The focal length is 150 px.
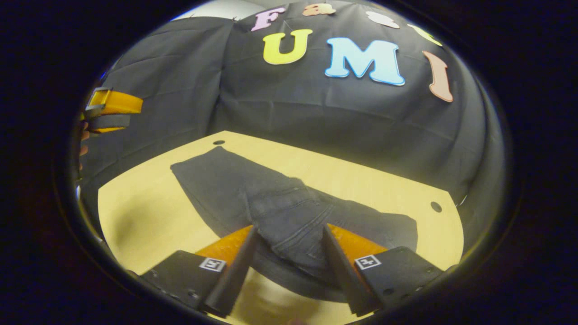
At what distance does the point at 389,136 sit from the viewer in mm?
452

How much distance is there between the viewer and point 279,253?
0.146 meters

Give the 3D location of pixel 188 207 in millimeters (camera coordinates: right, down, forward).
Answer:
(-206, 96, 228)

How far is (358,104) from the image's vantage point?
0.471 metres

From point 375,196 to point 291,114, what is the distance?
53.7 centimetres

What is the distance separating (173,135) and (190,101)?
11.44 inches

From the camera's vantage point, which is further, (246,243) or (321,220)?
(321,220)

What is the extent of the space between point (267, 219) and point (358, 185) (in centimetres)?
24.3

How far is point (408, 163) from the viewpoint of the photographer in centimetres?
44.5

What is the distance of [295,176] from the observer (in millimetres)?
344

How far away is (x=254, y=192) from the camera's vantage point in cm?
25.9

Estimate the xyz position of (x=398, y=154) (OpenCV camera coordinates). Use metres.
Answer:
(0.446, -0.056, 0.457)

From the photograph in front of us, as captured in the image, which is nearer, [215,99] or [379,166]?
[379,166]

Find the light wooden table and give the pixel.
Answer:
(135,216)

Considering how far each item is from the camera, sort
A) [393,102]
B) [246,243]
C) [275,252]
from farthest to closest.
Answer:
[393,102] > [275,252] > [246,243]

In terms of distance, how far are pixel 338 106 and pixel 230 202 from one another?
1.790ft

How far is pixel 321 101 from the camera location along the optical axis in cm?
54.2

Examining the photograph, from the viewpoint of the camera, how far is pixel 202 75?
2.240 ft
